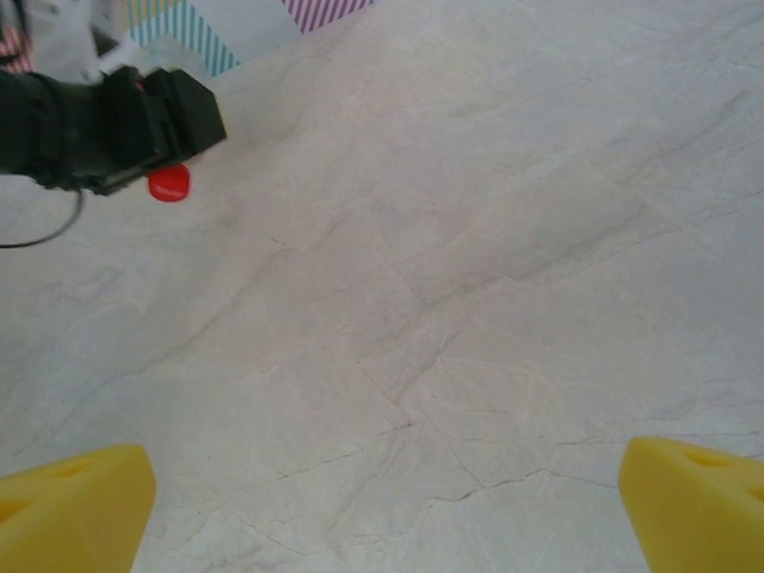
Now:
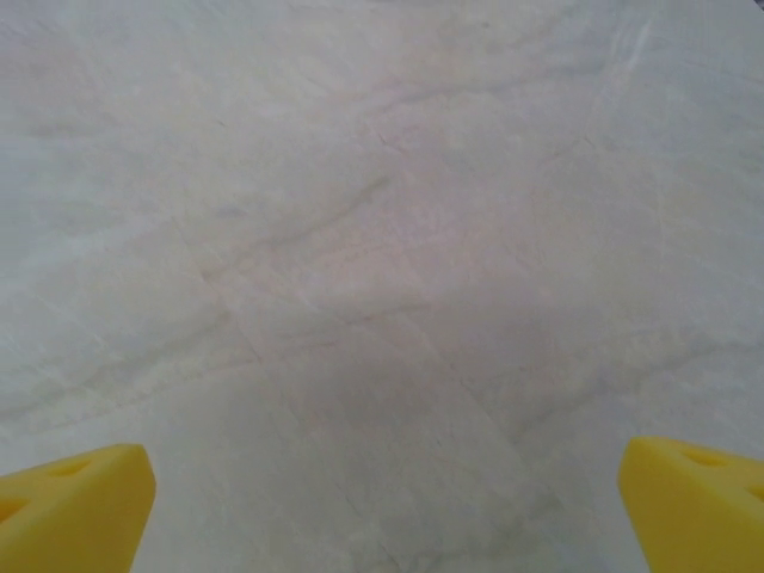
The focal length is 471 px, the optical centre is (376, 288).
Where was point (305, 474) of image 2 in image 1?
[737, 289]
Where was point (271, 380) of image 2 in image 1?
[692, 239]
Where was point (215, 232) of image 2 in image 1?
[614, 154]
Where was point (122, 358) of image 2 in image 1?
[580, 239]
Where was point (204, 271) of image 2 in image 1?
[616, 181]
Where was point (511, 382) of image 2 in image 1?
out of view
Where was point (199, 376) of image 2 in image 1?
[639, 243]
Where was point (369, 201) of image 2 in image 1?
[734, 110]
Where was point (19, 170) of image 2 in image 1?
[456, 140]
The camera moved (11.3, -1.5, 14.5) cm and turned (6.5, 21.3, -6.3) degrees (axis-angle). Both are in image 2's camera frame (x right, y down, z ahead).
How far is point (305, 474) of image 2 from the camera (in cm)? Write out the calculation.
In image 1: (737, 289)
Lens distortion: small
Corrected for the turn = (737, 289) rotated by (-6.5, -21.3, 6.3) degrees = (510, 363)
Shift in x = 510 - 305 = 205 px
Pixels from centre = 510 - 376 = 134 px
Depth = (focal length * move right - pixels from centre * move ahead) / shift = (471 * 11.3 - 134 * 14.5) / 205 = (5322.3 - 1943) / 205 = 3379.3 / 205 = 16.5 cm
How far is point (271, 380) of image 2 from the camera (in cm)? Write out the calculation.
In image 1: (692, 239)
Lens distortion: small
Corrected for the turn = (692, 239) rotated by (-6.5, -21.3, 6.3) degrees = (481, 317)
Shift in x = 481 - 271 = 210 px
Pixels from centre = 481 - 376 = 105 px
Depth = (focal length * move right - pixels from centre * move ahead) / shift = (471 * 11.3 - 105 * 14.5) / 210 = (5322.3 - 1522.5) / 210 = 3799.8 / 210 = 18.1 cm
